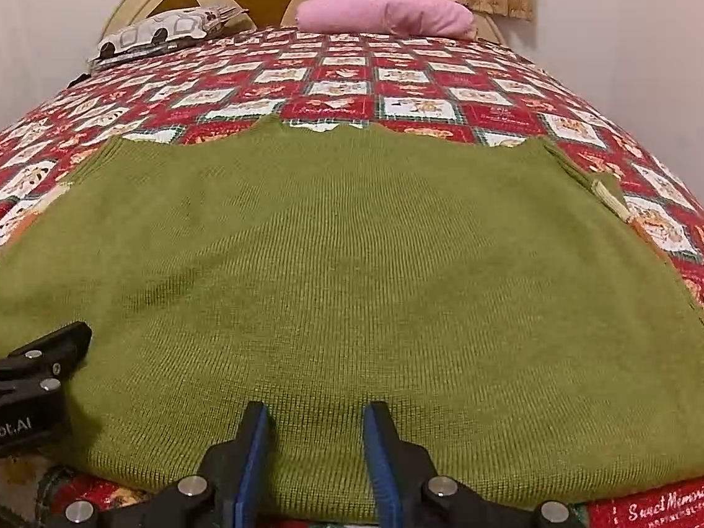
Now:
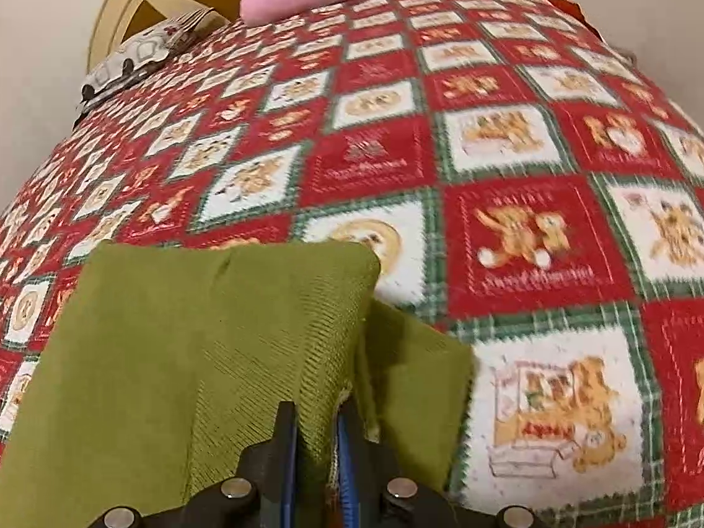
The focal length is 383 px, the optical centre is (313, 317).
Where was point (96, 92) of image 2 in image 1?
[117, 52]
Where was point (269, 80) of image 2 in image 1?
[368, 65]
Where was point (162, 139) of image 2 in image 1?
[267, 76]
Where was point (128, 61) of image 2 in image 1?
[162, 30]
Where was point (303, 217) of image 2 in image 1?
[479, 130]
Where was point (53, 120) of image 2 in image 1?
[46, 71]
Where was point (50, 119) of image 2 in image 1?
[45, 73]
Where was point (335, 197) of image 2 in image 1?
[495, 128]
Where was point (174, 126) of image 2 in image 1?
[276, 71]
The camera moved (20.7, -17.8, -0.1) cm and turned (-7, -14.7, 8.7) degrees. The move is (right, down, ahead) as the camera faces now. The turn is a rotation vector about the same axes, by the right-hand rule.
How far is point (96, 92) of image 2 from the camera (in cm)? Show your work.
Same point in image 1: (117, 52)
Lens distortion: too large to triangulate
Estimated depth: about 111.9 cm
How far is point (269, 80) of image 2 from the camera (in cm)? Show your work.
Same point in image 1: (368, 65)
Lens distortion: too large to triangulate
Estimated depth: about 44.6 cm
